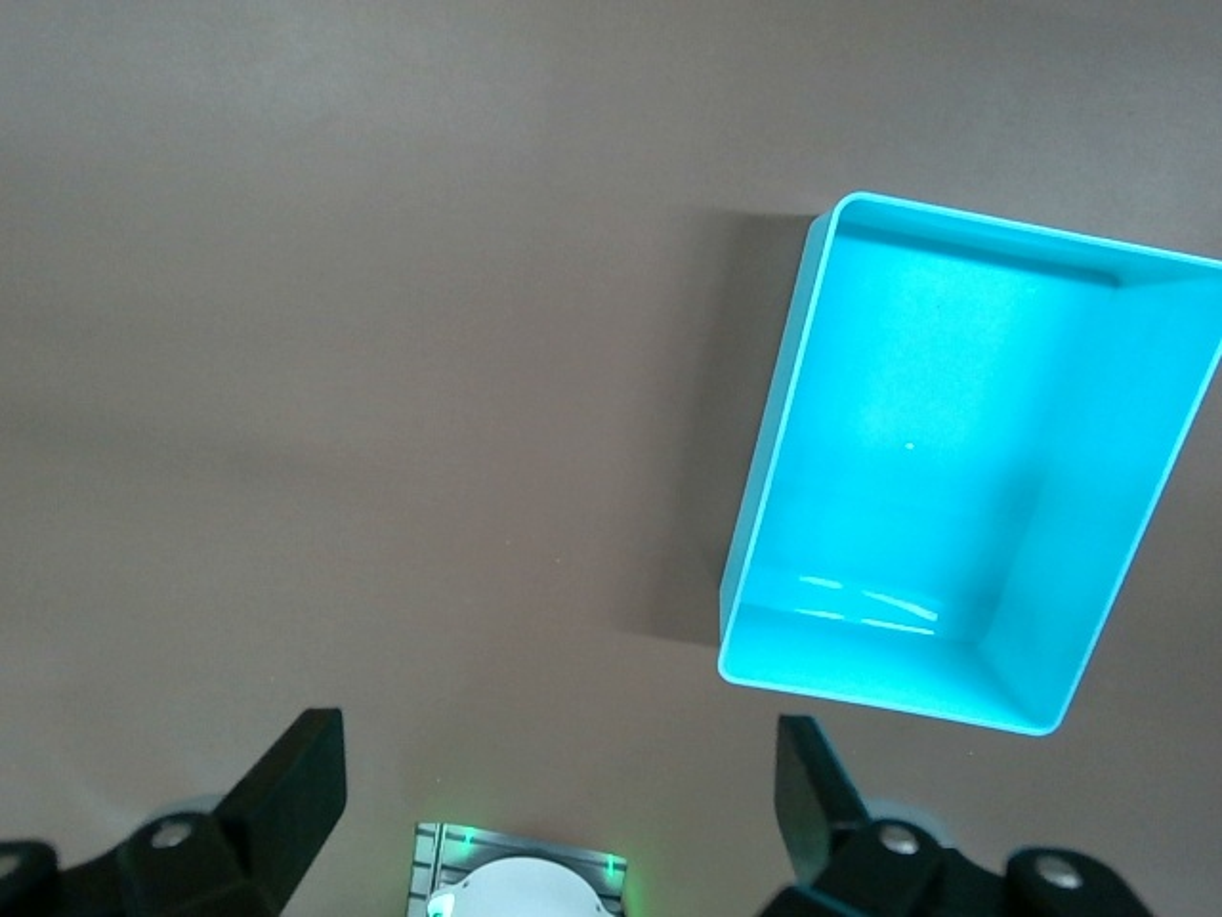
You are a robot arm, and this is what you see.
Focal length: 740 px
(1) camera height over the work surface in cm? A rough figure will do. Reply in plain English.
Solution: The camera is at 54 centimeters.
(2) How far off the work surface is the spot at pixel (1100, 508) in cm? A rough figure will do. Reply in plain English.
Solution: Its height is 7 centimeters.
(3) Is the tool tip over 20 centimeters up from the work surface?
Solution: Yes
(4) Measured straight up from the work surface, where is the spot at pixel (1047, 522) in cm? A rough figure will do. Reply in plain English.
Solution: Its height is 2 centimeters.
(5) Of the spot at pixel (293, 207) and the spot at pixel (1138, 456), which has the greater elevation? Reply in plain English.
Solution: It's the spot at pixel (1138, 456).
